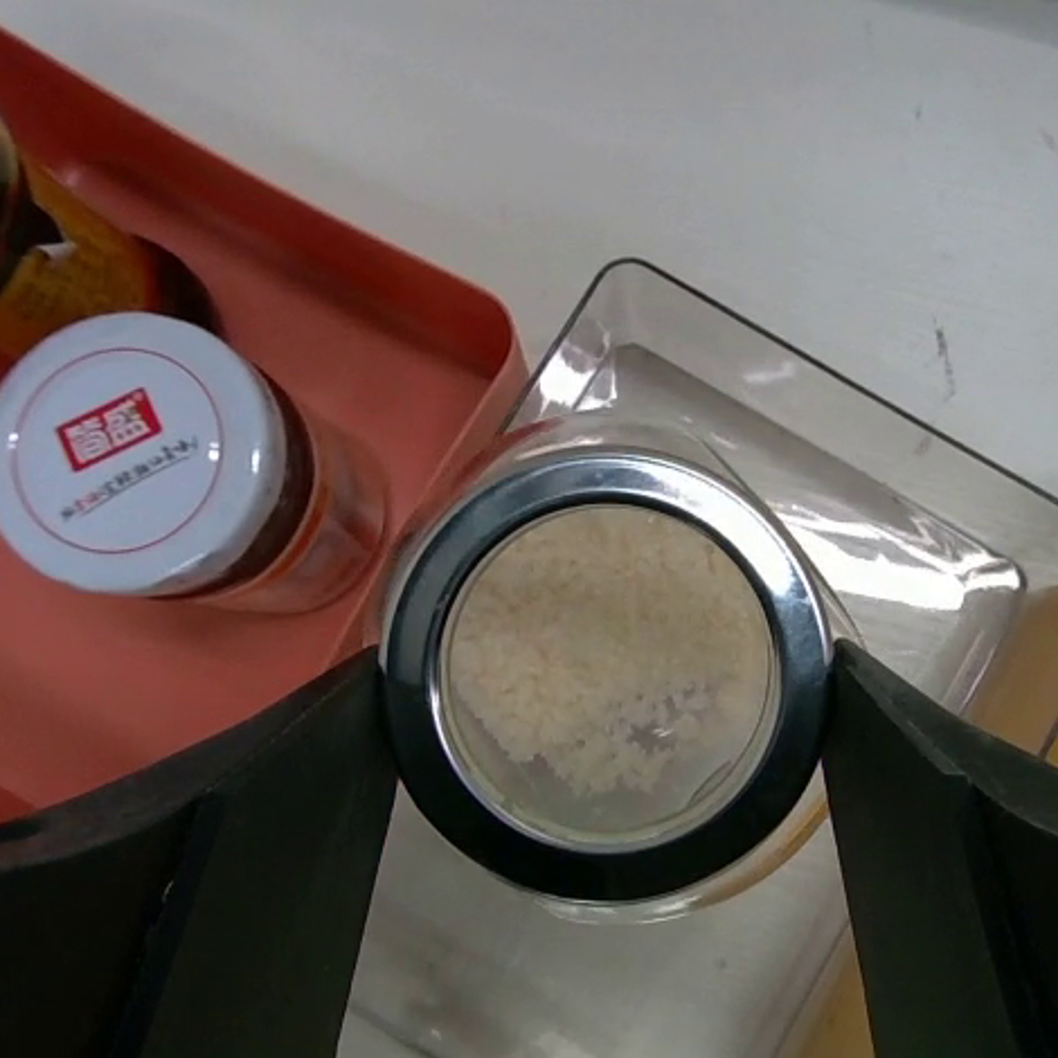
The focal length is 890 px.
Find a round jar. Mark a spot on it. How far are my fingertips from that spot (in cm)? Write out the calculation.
Where the fingertips would meet: pixel (612, 662), depth ≈ 14.9 cm
Round jar: pixel (147, 467), depth ≈ 18.5 cm
Ahead = object depth - fingertip depth = 18.5 - 14.9 = 3.6 cm
Right of the fingertips ≈ -9.9 cm
Down from the fingertips ≈ -3.6 cm
Distance = sqrt(ahead^2 + right^2 + down^2) = sqrt(3.6^2 + (-9.9)^2 + (-3.6)^2) = 11.1 cm
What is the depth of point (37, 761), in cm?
26.9
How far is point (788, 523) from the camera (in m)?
0.281
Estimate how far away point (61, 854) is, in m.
0.066
